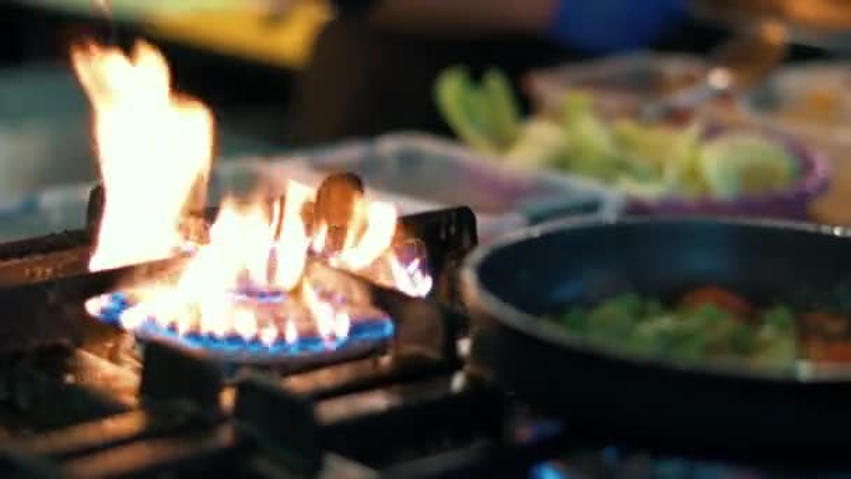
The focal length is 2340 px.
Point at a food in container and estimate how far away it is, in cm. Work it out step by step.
Pixel: (637, 151)
Edges: (438, 104), (819, 191)
Size in the image = √((819 - 438)² + (191 - 104)²) = 391 px
True size ≈ 29.2 cm
Distance from the camera = focal length × true size / size in the image = 2340 × 29.2 / 391 = 174.8 cm
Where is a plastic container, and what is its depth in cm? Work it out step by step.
Pixel: (465, 182)
Edges: (297, 154), (622, 210)
Size in the image = √((622 - 297)² + (210 - 154)²) = 330 px
True size ≈ 23.9 cm
Distance from the camera = focal length × true size / size in the image = 2340 × 23.9 / 330 = 169.5 cm
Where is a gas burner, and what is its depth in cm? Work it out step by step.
Pixel: (245, 345)
Edges: (88, 311), (391, 336)
Size in the image = √((391 - 88)² + (336 - 311)²) = 304 px
True size ≈ 14.5 cm
Distance from the camera = focal length × true size / size in the image = 2340 × 14.5 / 304 = 111.6 cm
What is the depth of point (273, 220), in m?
1.187
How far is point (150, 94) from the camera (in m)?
1.266
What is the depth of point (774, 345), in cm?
112.2
